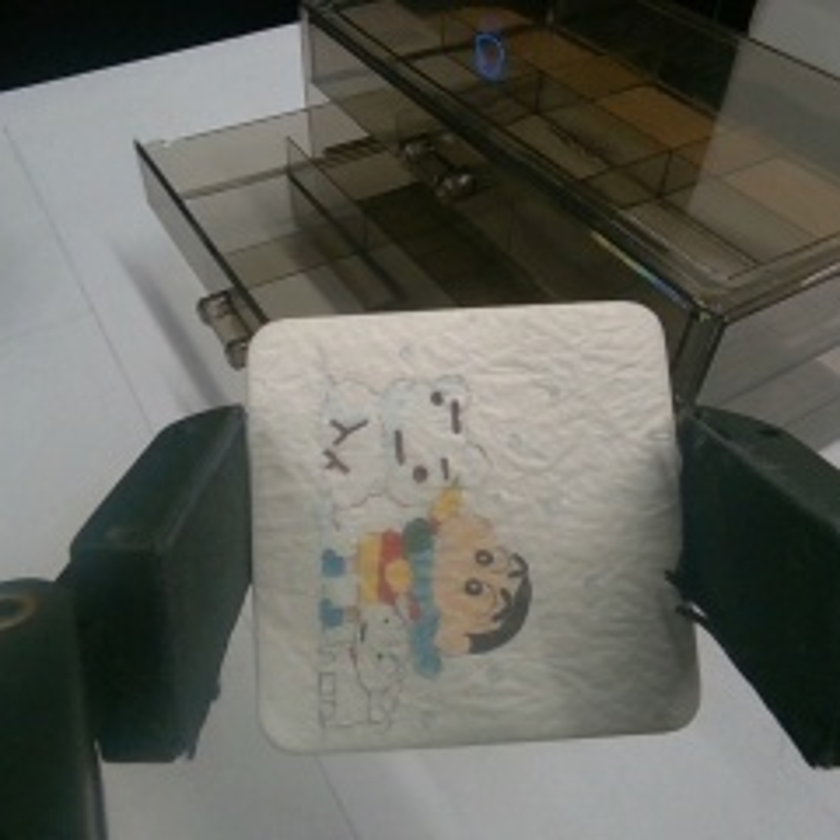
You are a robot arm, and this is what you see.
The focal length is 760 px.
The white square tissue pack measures 4.9 centimetres across.
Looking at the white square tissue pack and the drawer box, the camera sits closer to the white square tissue pack.
